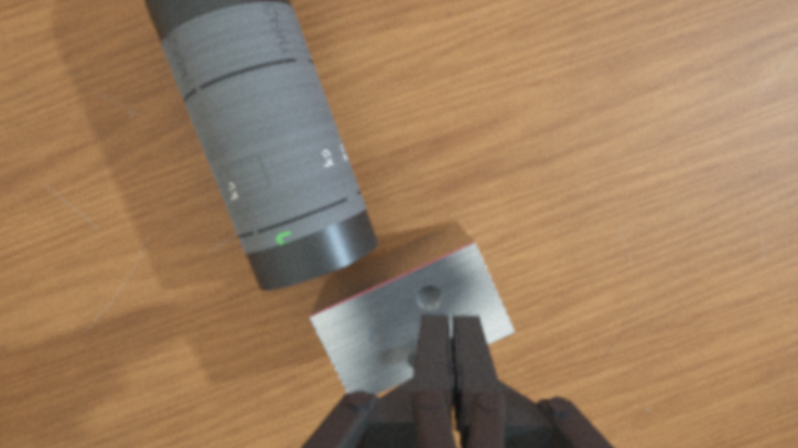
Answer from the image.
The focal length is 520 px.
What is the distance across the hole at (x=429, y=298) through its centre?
0.009 m.
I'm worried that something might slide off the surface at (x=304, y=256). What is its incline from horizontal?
2 degrees.
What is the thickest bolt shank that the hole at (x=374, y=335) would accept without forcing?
0.006 m.
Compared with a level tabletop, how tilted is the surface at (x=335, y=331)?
0 degrees.
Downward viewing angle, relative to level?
82 degrees.
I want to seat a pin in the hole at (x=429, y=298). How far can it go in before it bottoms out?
0.006 m.
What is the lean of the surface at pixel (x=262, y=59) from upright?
63 degrees.
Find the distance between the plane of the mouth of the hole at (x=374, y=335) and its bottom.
0.004 m.
